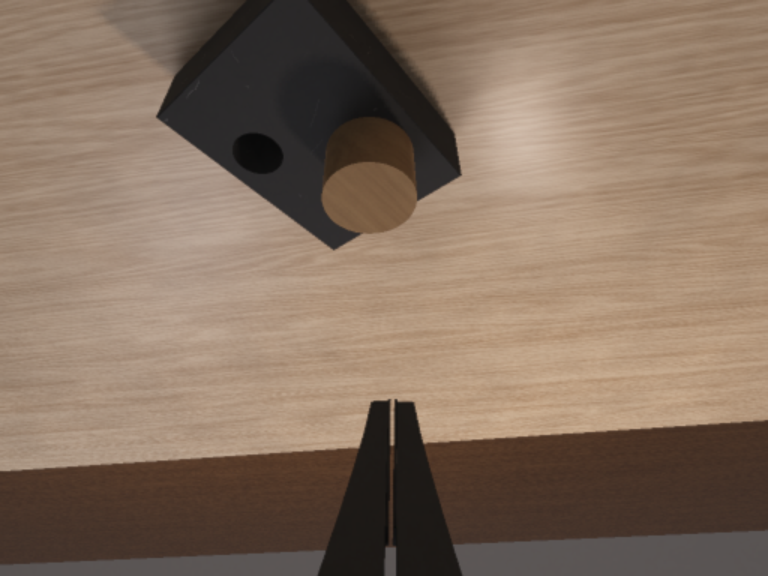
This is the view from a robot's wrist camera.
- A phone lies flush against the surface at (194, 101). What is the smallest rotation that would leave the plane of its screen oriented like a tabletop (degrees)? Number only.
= 0
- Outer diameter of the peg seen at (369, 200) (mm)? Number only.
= 38
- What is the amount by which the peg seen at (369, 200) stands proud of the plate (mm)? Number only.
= 28
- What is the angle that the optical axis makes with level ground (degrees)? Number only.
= 38
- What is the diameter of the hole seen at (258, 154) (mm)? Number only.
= 22
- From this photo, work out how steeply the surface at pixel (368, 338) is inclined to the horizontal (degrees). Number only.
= 0
